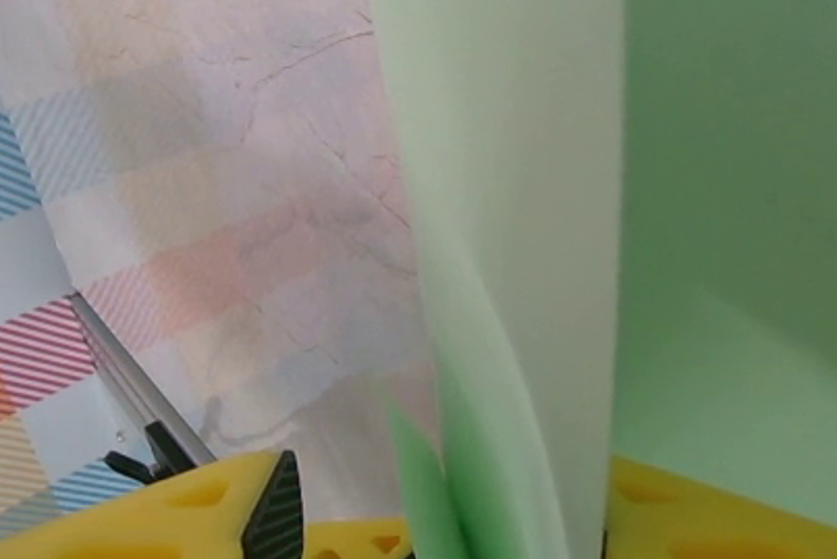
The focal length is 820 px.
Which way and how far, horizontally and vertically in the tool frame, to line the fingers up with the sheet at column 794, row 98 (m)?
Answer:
right 0.039m, then up 0.043m
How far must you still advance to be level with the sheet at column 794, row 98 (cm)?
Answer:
1.3cm
